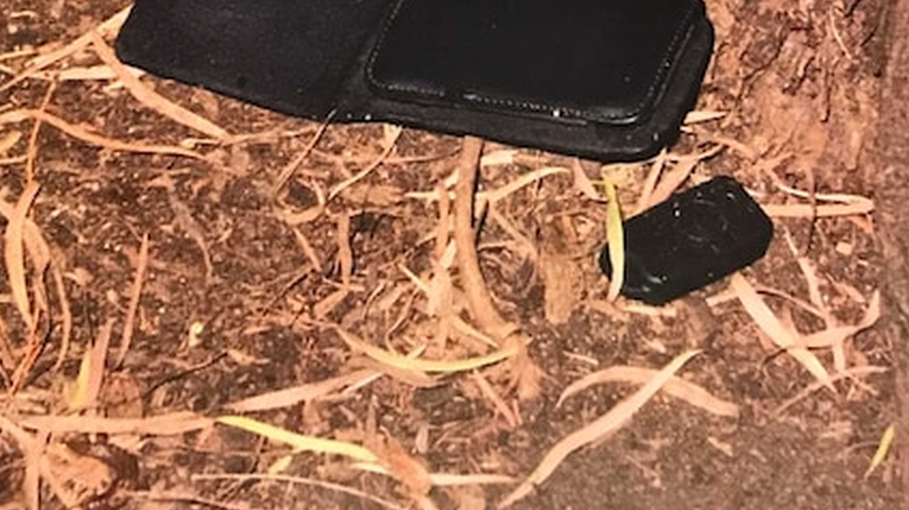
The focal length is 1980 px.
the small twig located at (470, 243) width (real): 0.008 m
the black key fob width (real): 0.034 m
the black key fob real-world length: 0.059 m
